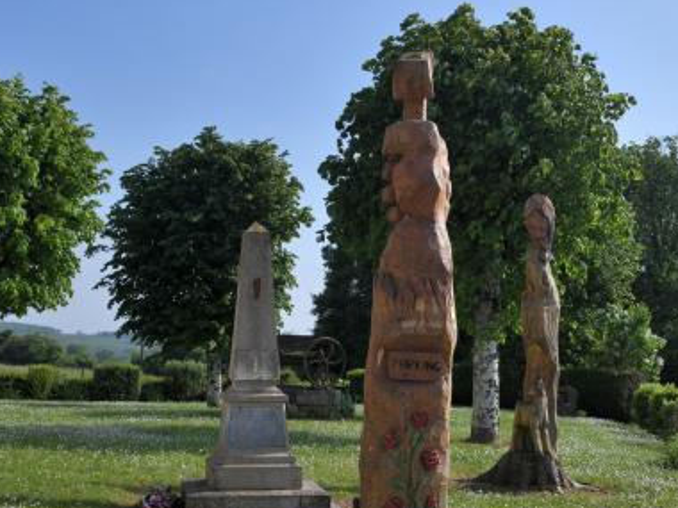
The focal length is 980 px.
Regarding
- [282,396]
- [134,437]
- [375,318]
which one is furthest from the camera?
[134,437]

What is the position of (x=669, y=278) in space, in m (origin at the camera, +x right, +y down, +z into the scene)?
(16.69, 1.24, 48.34)

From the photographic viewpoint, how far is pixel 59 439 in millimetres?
19433

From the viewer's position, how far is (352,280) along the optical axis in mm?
53267

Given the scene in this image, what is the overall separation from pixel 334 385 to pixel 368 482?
22.5 meters

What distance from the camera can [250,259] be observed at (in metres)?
13.7

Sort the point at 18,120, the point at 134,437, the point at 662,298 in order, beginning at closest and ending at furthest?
the point at 134,437 → the point at 18,120 → the point at 662,298

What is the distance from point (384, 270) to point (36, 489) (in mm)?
7418

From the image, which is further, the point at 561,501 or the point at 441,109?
the point at 441,109

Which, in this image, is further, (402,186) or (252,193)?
(252,193)

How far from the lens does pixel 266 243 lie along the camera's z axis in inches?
547

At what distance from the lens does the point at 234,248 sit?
3175 cm

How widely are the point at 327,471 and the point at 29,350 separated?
187ft

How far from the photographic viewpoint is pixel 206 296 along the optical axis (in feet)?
103

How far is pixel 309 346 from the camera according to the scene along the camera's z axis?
29509 millimetres

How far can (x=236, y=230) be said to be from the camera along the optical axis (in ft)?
104

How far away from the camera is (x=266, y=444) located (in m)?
12.9

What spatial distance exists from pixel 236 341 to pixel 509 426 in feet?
55.9

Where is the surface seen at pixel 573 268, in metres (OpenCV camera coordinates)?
(5.79, 0.35, 23.83)

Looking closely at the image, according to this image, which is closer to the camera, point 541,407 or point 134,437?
point 541,407

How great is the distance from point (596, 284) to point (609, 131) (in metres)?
17.2

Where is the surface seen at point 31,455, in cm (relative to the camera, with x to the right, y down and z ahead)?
(-511, 337, 1661)

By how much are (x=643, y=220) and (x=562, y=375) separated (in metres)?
13.5
